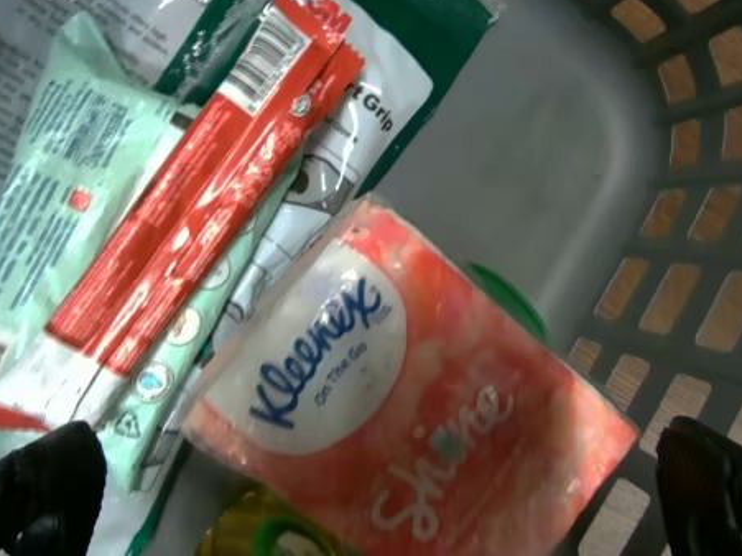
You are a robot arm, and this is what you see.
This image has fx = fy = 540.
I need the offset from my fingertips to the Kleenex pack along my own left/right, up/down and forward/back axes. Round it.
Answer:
right: 0.01m, up: 0.01m and forward: 0.00m
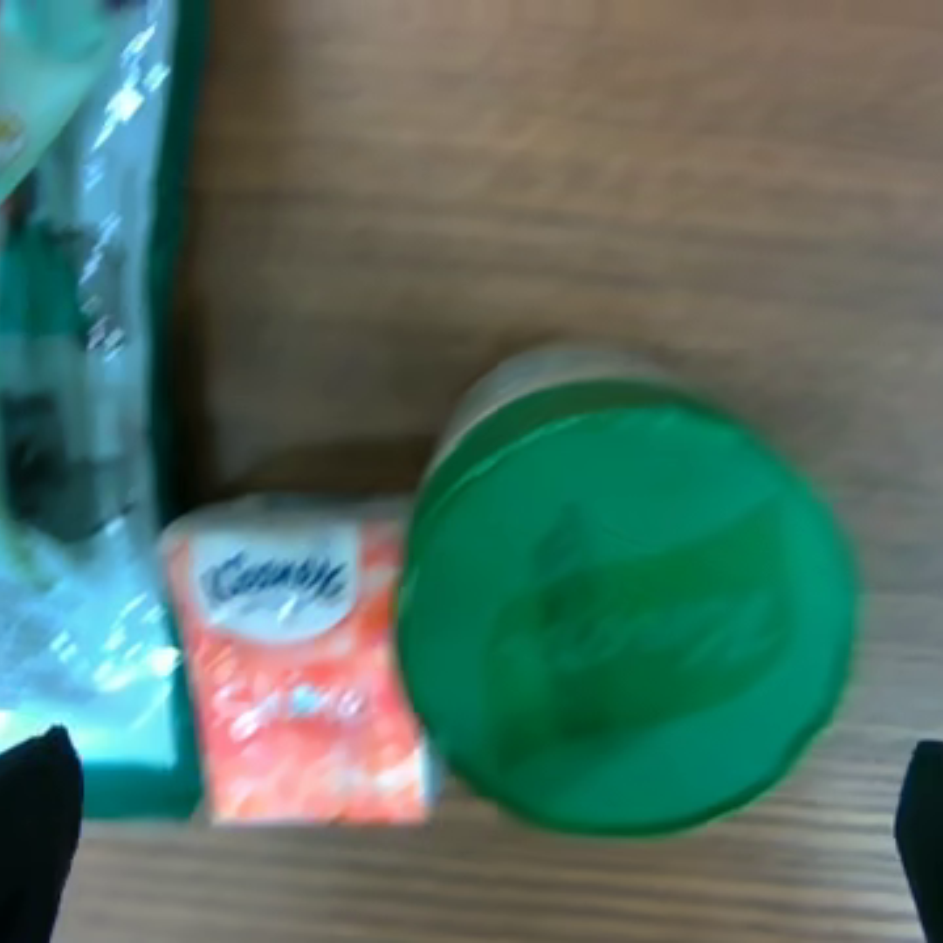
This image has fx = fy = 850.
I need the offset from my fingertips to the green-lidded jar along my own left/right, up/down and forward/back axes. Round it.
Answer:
right: 0.02m, up: 0.01m and forward: 0.03m
